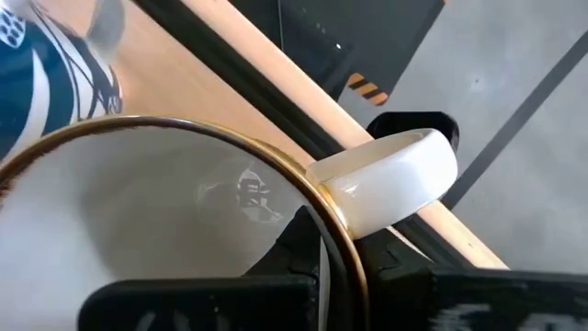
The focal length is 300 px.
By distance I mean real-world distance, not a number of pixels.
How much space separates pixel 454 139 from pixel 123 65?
22.6 cm

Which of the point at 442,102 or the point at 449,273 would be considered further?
the point at 442,102

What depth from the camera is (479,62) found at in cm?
113.9

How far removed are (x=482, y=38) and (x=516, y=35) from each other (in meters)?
0.147

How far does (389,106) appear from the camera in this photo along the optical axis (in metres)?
1.105

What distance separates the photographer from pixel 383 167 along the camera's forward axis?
9.2 cm

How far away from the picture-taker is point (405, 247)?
73mm

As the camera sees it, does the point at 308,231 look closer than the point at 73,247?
Yes

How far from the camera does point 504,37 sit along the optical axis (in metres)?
1.142

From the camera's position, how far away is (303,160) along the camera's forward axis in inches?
7.97

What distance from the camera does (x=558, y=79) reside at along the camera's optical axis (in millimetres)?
1201

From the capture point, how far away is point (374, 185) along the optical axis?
91 millimetres

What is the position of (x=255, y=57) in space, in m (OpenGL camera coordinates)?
(-0.032, 0.080, -0.218)

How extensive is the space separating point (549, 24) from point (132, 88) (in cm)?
155.4

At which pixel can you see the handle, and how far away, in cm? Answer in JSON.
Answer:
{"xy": [395, 179], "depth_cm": 9.3}

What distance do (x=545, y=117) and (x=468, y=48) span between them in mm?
456

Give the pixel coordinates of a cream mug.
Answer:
[184, 211]

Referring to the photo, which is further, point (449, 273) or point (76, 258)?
point (76, 258)

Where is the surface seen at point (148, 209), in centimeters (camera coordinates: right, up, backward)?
(-6.4, -1.8, -12.5)
